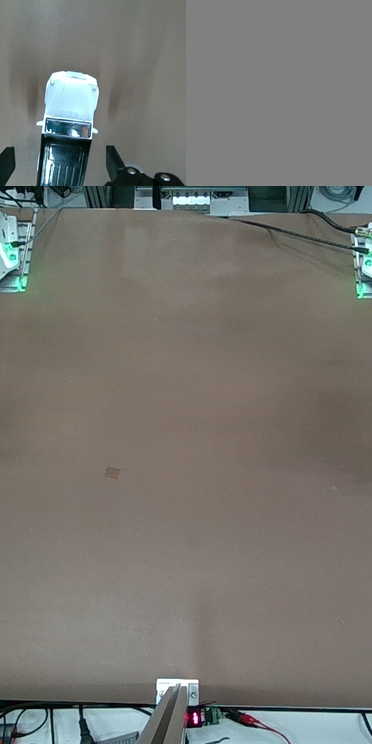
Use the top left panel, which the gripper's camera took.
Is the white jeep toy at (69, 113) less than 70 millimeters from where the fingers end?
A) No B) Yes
B
